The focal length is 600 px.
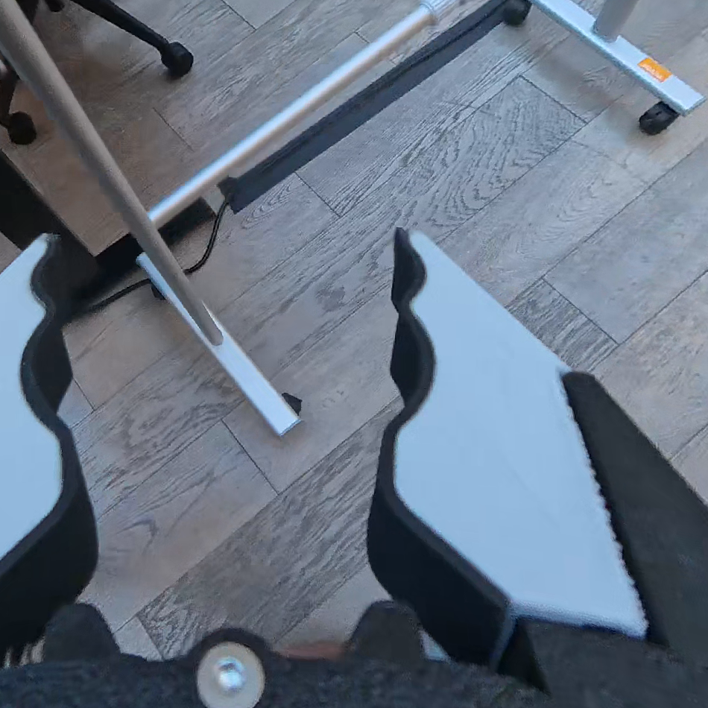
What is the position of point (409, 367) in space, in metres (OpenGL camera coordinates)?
(0.008, -0.001, -0.109)

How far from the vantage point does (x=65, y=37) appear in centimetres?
129.1

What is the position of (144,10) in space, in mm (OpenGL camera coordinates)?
(-514, 843, -1314)

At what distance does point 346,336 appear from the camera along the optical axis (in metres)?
1.113

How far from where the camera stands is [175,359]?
3.585 feet

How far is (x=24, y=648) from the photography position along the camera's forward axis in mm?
66

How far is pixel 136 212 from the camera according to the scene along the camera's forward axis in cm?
57.7

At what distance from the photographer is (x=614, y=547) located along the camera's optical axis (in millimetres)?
77

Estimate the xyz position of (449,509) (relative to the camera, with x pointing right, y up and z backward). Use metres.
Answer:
(0.010, -0.018, -0.077)

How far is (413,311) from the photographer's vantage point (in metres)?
0.110

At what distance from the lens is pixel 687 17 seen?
51.19 inches

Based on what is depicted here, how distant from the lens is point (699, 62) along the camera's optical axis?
4.168 ft
